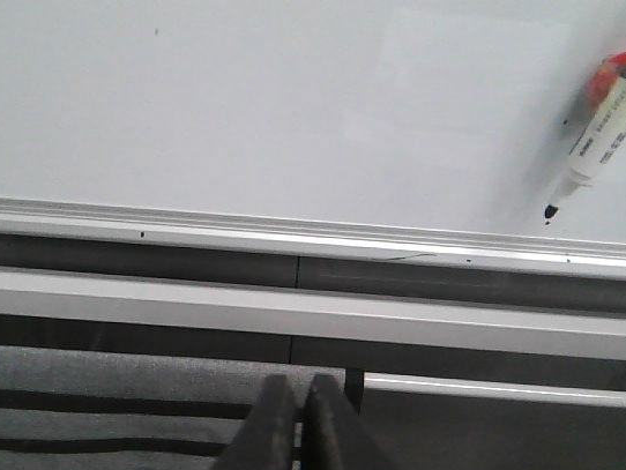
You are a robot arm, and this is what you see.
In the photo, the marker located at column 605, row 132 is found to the right of the gripper.
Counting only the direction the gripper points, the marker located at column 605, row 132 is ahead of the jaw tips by 135 mm.
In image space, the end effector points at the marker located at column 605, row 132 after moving up.
